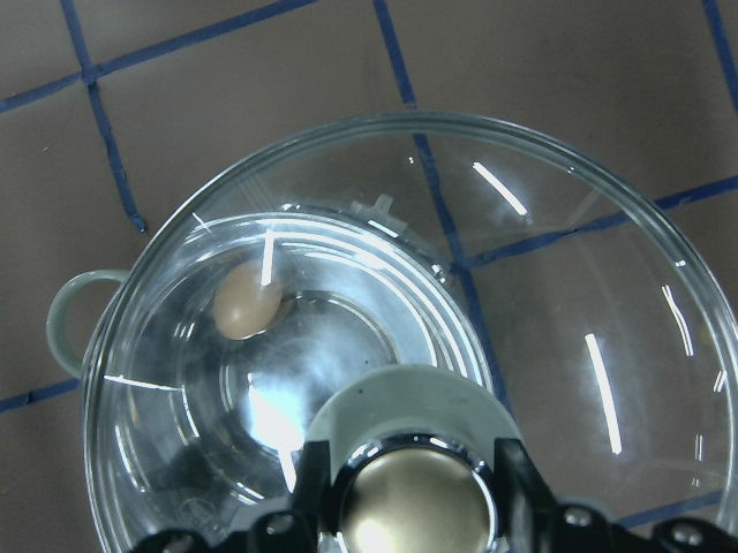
Query: Camera-to-spot at (47, 530) range in centimeters? Tell me briefly.
Result: Roughly 45.5 centimetres from the viewpoint.
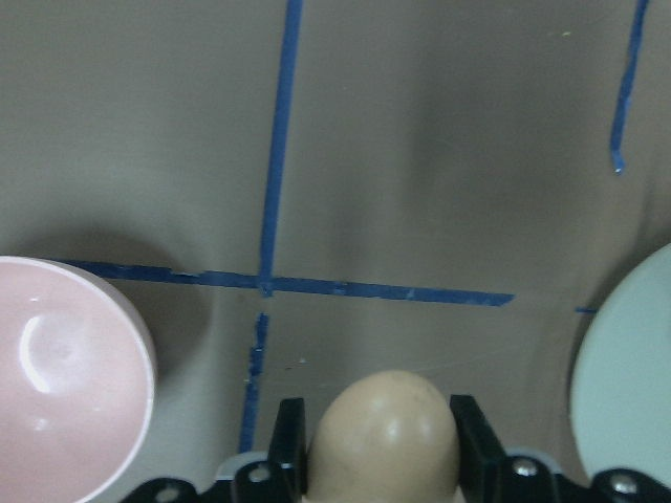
Query: Camera-to-spot at (438, 41) range in centimeters? Tell me briefly.
Result: Roughly 33.4 centimetres from the viewpoint.
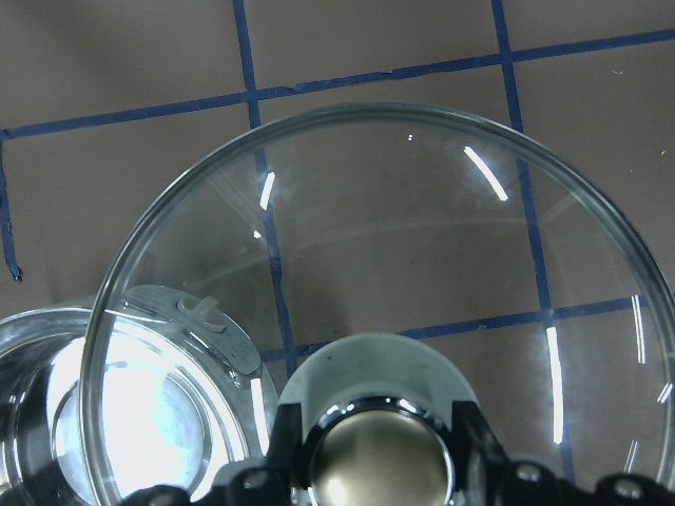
Query: Camera-to-spot at (519, 73) range in centimeters? Tell me briefly.
Result: Roughly 44.2 centimetres from the viewpoint.
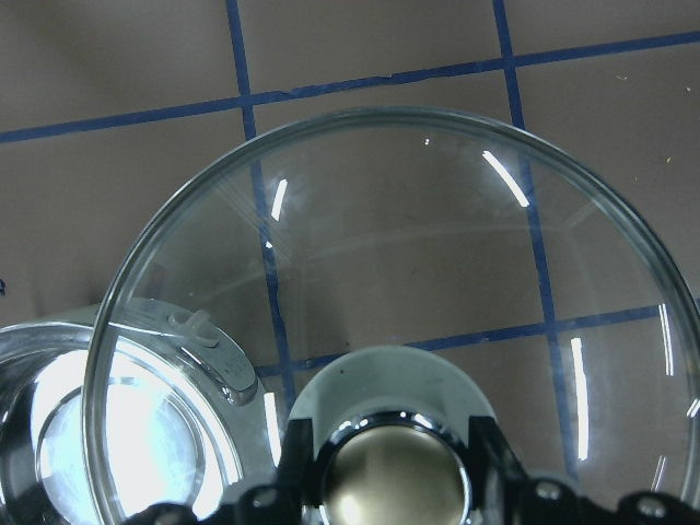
Query: Camera-to-spot at (359, 229) range in centimeters? Tell me briefly.
Result: Roughly 43.0 centimetres from the viewpoint.
